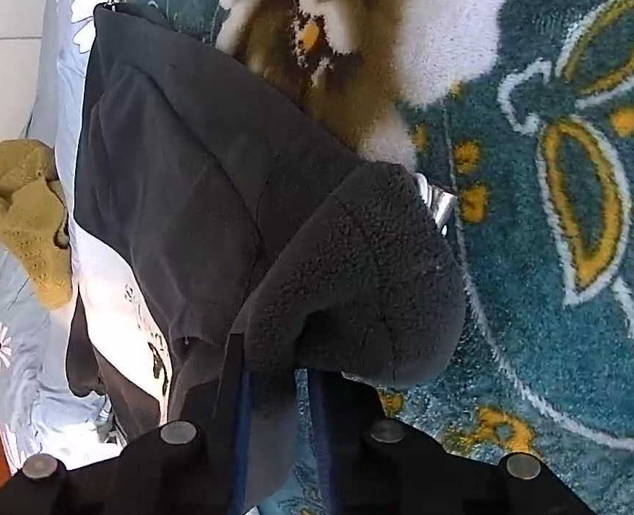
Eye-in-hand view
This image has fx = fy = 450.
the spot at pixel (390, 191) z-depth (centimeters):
10
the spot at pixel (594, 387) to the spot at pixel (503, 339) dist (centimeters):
3
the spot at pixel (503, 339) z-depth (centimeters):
11
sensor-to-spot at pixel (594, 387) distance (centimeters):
9
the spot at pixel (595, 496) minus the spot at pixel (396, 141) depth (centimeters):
-4
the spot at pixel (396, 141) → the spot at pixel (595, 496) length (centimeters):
11
